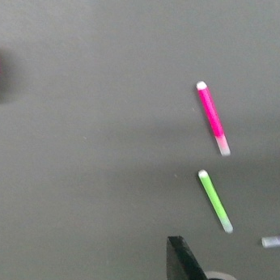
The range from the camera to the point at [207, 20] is 51 cm.
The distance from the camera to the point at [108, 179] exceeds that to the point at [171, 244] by 42 cm.
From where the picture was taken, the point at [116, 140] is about 54 cm away.
